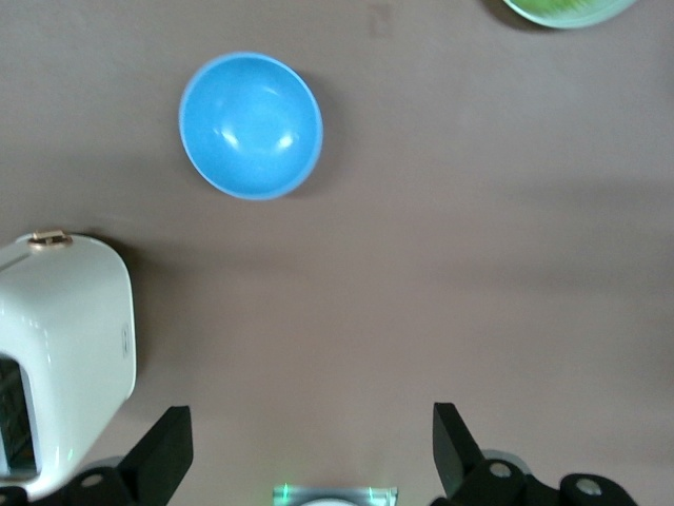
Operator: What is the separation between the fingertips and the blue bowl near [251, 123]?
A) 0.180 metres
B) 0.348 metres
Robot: B) 0.348 metres
